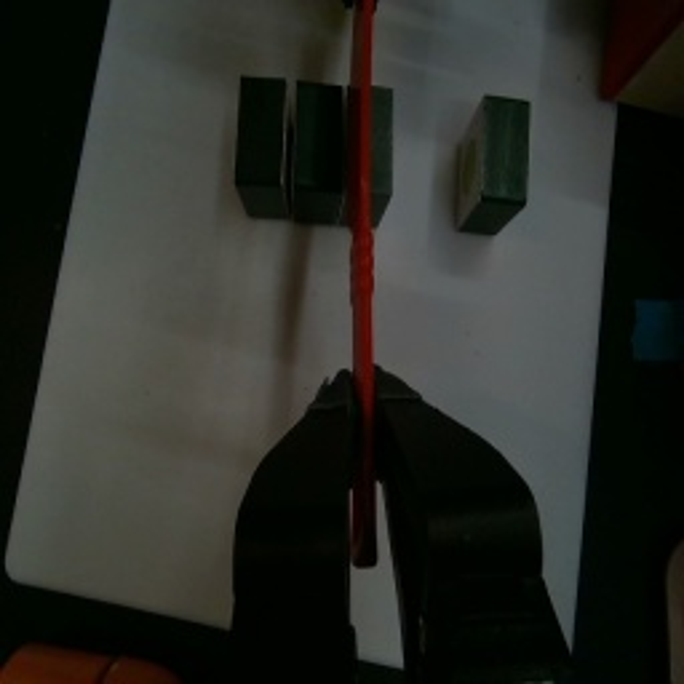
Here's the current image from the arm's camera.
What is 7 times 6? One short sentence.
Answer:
7 times 6 is 42.
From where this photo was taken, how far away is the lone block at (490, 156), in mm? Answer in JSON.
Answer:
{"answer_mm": 184}
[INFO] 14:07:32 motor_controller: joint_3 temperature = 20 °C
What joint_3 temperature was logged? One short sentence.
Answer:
The logged joint_3 temperature was 20 °C.
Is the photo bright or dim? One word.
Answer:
Dim
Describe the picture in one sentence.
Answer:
A black gripper holds a thin red object above a white board with several dark green blocks on it.
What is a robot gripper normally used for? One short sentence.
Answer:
It is used to grasp and hold objects.
